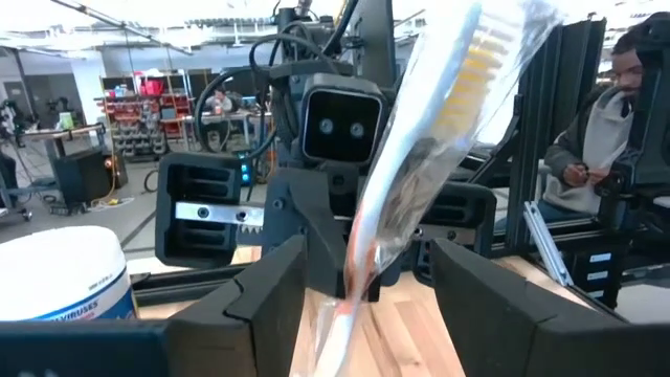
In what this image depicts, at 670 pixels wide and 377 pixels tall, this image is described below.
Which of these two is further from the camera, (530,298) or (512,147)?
(512,147)

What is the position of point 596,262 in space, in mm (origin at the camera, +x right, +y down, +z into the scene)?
(520, 142, 675)

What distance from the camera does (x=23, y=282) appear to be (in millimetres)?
228

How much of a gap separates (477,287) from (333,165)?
133 mm

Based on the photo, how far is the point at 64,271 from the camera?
0.789ft

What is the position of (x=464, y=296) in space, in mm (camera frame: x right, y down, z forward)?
(31, 26, 82)

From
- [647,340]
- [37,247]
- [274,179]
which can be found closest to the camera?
[647,340]

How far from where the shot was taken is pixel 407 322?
49.2 centimetres

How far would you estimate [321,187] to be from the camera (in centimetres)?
17.1

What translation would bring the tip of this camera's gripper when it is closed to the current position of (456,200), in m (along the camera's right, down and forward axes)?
(0.063, -0.014, 0.097)

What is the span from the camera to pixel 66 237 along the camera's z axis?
0.27m

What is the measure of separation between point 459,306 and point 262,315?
1.95 inches

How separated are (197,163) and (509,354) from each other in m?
0.17

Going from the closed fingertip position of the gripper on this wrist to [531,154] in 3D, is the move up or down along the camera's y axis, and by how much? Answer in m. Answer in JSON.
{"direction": "up", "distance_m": 0.082}

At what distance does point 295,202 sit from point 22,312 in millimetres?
215

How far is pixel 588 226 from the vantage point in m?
0.70

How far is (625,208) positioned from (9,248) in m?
0.93

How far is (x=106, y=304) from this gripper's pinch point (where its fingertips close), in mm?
251

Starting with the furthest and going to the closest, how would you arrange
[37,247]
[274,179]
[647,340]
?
[37,247] → [274,179] → [647,340]

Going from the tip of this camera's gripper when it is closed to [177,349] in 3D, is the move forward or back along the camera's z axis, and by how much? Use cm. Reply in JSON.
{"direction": "back", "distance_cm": 7.3}

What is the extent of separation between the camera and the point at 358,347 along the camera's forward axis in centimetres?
45.0

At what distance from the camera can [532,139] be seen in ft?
1.82

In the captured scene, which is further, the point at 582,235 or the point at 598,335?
the point at 582,235

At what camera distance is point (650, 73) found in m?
0.56

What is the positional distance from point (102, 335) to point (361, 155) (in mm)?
179

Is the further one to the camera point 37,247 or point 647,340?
point 37,247

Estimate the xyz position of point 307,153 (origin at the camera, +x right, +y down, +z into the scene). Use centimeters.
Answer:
(-1.8, -2.3, 20.4)
